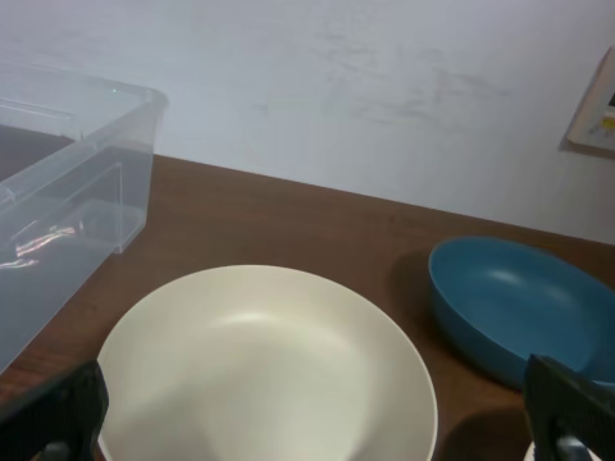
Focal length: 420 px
the point at (251,138) z distance from camera - 59.8 cm
farthest of the point at (188,264) and the point at (71,270) - The point at (188,264)
depth of the point at (333,320) - 32.8 cm
the point at (254,291) depth from viewpoint - 33.3 cm
the point at (123,65) observed depth - 56.0 cm
the point at (578,113) distance from viewpoint - 54.5 cm
d(the point at (123,65), the point at (251,138)) - 19.7 cm
